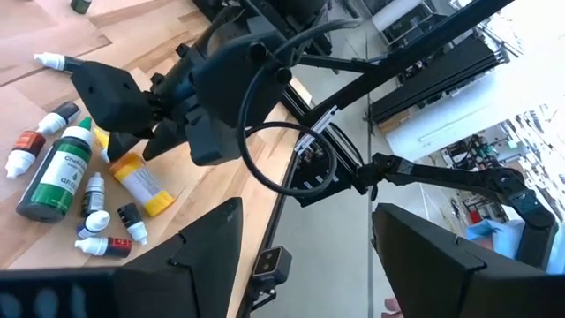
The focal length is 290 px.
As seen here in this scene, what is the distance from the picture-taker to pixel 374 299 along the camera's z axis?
2.166 meters

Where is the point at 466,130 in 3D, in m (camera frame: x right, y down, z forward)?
(2.262, -0.405, 3.532)

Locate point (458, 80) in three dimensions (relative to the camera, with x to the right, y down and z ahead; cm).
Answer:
(204.5, -96.4, 333.6)

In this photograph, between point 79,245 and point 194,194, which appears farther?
point 194,194

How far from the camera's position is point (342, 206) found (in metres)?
2.393

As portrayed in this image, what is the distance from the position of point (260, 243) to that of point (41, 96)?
0.341 metres

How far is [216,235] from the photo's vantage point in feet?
0.240

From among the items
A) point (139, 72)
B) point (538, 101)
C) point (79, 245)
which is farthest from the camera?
point (538, 101)

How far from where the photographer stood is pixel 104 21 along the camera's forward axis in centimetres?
41.4

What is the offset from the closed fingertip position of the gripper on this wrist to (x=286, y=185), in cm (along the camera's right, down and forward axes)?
(-0.7, 2.6, 47.5)

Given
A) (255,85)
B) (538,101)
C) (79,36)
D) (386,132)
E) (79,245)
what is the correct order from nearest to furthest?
(255,85) → (79,245) → (79,36) → (538,101) → (386,132)

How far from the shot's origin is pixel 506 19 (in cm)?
334.2

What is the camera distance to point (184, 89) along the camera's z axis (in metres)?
0.267

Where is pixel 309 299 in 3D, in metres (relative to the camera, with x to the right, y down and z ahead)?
(0.140, 0.779, 1.631)

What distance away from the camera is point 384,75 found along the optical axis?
0.601 metres

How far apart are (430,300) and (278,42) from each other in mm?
171

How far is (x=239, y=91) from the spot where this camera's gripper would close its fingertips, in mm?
124

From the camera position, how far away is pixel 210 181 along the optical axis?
1.435 ft

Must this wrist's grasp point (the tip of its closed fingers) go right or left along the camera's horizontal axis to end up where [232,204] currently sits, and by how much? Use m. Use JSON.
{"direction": "left", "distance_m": 0.028}

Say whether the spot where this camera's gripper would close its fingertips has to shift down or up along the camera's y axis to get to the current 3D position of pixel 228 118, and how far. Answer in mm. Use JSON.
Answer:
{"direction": "up", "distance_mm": 52}

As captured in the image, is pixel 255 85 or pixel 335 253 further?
pixel 335 253

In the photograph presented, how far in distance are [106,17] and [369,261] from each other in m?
2.378

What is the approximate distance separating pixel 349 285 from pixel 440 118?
268.9 cm

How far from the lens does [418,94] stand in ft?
11.665

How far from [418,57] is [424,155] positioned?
369.6 centimetres

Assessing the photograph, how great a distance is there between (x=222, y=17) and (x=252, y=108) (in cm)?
9.9
